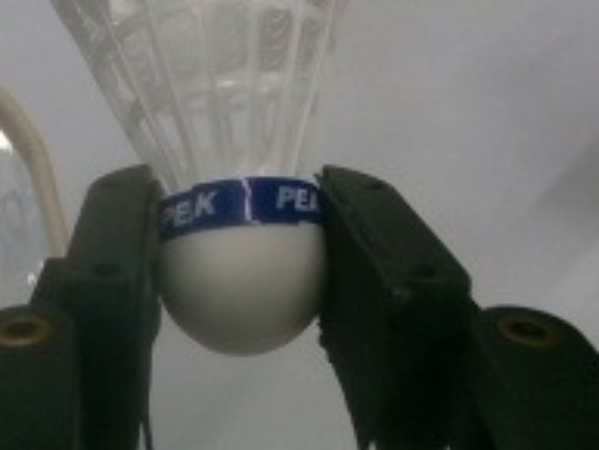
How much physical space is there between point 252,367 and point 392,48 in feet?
0.749

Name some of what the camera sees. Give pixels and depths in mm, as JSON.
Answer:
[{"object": "shuttlecock", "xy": [218, 45], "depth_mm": 79}]

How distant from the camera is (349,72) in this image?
43.2cm

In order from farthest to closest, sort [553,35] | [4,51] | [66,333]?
1. [553,35]
2. [4,51]
3. [66,333]

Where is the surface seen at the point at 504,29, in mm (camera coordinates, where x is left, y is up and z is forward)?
(-140, 138, 500)

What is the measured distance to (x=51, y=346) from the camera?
0.211 feet

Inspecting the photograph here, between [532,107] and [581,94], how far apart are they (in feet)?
0.156

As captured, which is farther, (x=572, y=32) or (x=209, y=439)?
(x=572, y=32)

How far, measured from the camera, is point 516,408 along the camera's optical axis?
0.065 m

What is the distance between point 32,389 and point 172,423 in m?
0.289

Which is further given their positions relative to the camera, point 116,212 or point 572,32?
point 572,32

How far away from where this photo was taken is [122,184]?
0.308ft

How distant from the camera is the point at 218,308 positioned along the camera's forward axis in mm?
85

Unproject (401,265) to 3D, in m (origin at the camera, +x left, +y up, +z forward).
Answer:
(-0.011, -0.004, 0.079)

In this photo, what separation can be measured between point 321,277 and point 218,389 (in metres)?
0.272

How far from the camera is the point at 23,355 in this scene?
0.205 feet

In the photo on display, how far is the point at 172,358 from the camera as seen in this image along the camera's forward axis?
13.39 inches

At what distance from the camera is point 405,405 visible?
81 millimetres
